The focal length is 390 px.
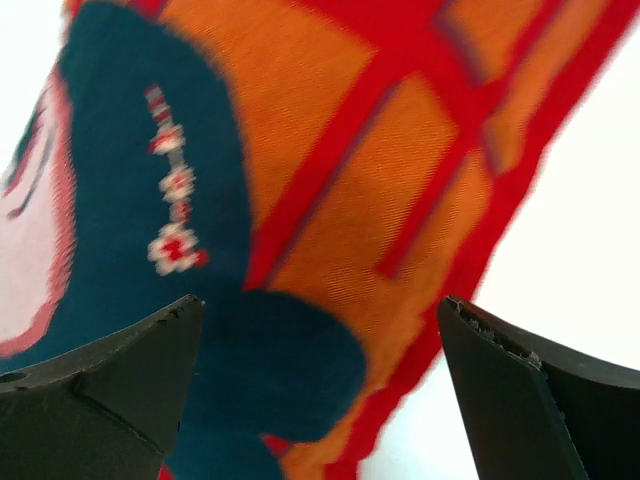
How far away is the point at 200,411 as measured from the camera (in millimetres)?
187

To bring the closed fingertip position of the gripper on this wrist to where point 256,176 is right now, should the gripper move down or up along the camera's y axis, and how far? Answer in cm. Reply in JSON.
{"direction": "up", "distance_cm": 5.2}

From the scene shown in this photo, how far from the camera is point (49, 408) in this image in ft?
0.217

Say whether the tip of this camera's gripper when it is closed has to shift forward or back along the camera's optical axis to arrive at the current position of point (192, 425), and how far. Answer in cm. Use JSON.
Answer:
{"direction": "forward", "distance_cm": 3.9}

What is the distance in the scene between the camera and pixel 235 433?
191 millimetres

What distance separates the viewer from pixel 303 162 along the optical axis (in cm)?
16.9

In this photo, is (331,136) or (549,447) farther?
(331,136)

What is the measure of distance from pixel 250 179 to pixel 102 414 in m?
0.109

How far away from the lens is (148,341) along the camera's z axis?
10.3cm

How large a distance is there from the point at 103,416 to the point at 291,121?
12.7cm

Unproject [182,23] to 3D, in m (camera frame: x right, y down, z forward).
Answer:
(-0.063, -0.097, 0.173)

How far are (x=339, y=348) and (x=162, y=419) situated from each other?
3.65 inches

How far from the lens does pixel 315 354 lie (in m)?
0.187

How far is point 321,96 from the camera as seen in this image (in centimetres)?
16.8

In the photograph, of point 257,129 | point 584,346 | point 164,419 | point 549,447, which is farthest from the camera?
point 584,346

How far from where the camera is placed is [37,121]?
8.22 inches

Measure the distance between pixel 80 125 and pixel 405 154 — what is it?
0.154 m

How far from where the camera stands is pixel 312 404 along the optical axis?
192 millimetres

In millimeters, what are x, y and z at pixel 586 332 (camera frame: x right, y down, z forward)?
(190, 65, 283)

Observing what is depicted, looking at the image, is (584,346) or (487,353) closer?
(487,353)

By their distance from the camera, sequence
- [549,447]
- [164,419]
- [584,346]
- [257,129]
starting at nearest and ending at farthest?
1. [549,447]
2. [164,419]
3. [257,129]
4. [584,346]

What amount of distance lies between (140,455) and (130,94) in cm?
14.8

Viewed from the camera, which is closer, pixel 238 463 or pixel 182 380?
pixel 182 380

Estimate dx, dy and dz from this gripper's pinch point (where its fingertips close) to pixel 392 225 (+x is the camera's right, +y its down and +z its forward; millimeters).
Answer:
(32, -31, 27)

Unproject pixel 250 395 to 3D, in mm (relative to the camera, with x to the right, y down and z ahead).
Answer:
(-36, 73, 188)

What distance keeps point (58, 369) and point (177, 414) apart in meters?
0.052

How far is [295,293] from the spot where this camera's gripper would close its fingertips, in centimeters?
3.3
